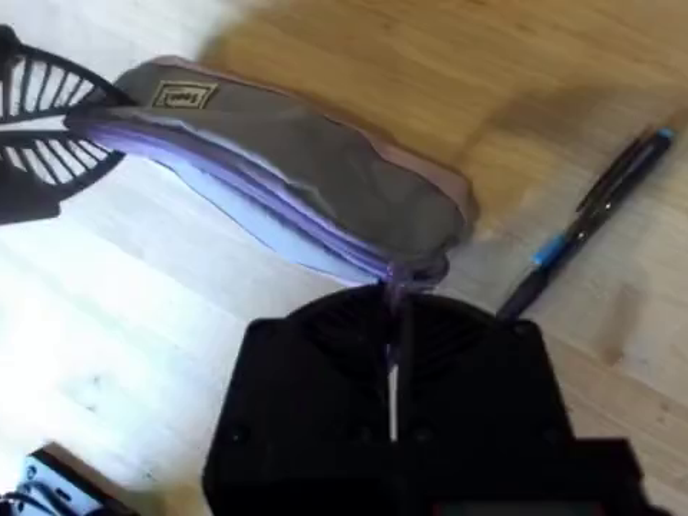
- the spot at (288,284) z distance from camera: 0.347 m
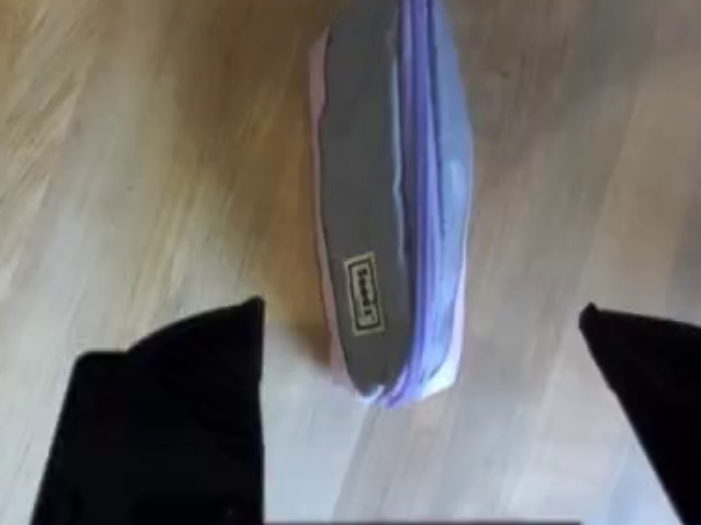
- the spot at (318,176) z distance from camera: 0.373 m
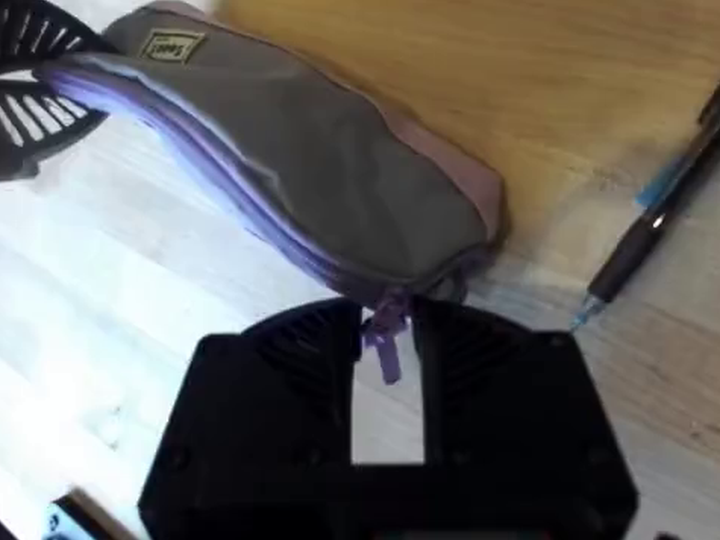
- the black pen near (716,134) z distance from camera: 0.191 m
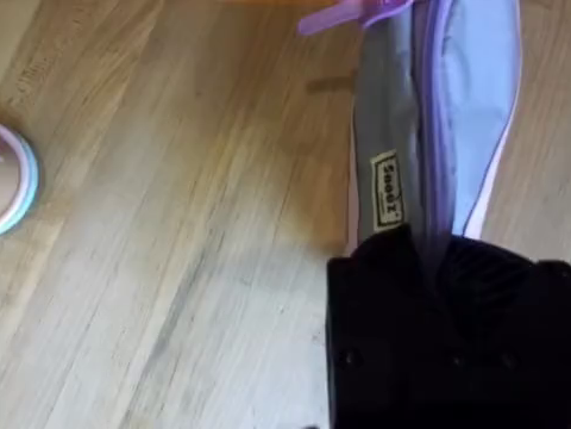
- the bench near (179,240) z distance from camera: 0.288 m
